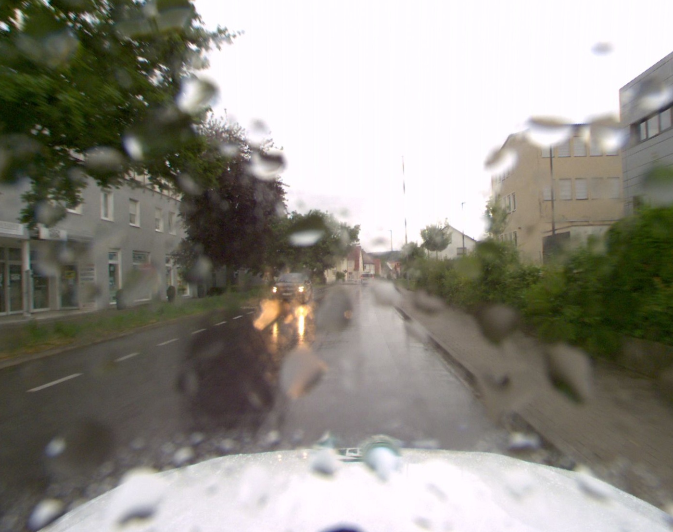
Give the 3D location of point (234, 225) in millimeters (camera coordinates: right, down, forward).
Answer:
(-5315, -2091, 24811)

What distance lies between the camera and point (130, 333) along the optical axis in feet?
40.1

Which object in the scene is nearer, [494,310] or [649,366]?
[649,366]

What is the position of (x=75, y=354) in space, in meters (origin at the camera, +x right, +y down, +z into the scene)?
(-5.00, 1.68, 9.14)

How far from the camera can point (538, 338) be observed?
894cm

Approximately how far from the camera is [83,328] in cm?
1215

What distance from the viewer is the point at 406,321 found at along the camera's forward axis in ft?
46.8

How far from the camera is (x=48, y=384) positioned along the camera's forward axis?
6704 mm

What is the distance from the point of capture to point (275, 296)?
30.9 m

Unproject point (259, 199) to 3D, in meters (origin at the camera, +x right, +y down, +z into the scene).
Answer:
(-3.93, -3.38, 24.23)

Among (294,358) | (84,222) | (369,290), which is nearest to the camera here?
(294,358)

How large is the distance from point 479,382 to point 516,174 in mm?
38283

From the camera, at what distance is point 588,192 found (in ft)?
116

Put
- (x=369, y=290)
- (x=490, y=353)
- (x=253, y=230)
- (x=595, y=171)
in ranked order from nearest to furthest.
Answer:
(x=490, y=353) → (x=253, y=230) → (x=595, y=171) → (x=369, y=290)

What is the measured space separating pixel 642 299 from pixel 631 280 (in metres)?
0.31

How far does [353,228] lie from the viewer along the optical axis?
70293 millimetres

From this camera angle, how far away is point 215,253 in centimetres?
2456

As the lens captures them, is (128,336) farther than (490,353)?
Yes

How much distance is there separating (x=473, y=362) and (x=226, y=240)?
64.3ft

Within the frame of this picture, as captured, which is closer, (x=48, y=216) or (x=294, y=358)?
(x=294, y=358)

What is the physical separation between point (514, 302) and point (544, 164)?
28697mm

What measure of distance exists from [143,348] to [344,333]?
457 centimetres

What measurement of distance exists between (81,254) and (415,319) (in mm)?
17332
